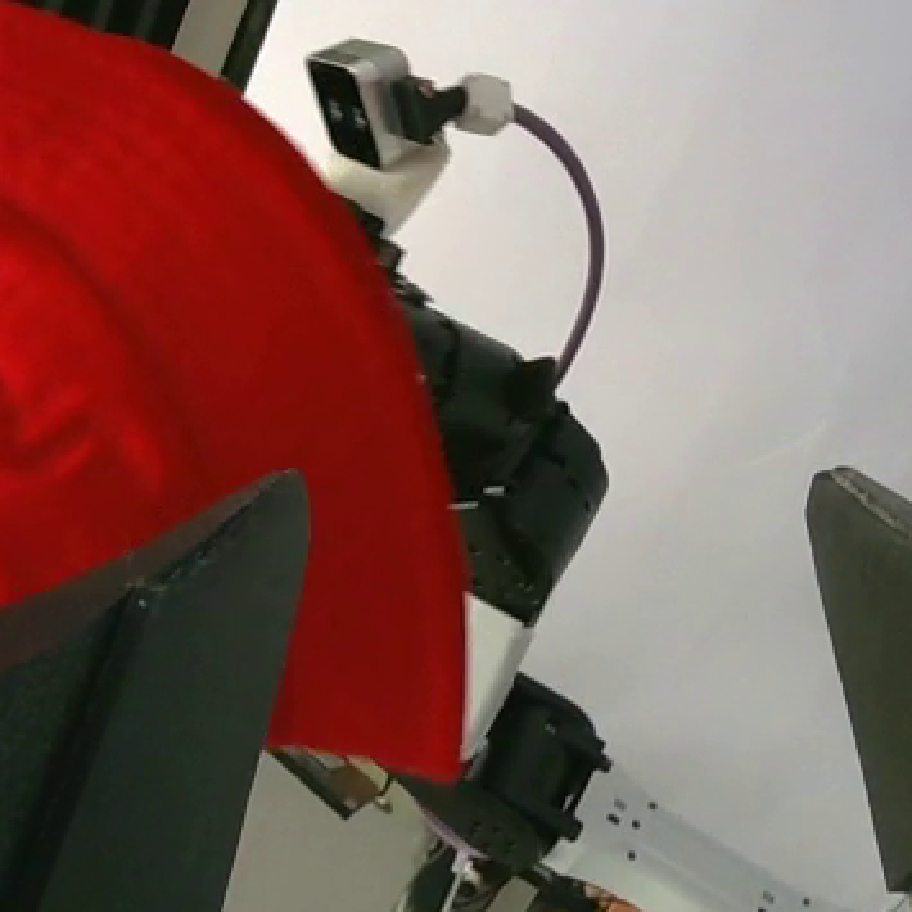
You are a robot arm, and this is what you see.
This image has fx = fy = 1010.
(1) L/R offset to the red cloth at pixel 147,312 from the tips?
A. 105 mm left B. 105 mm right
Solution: A. 105 mm left
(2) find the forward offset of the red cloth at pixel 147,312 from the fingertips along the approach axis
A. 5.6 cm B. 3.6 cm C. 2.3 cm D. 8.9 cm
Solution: D. 8.9 cm
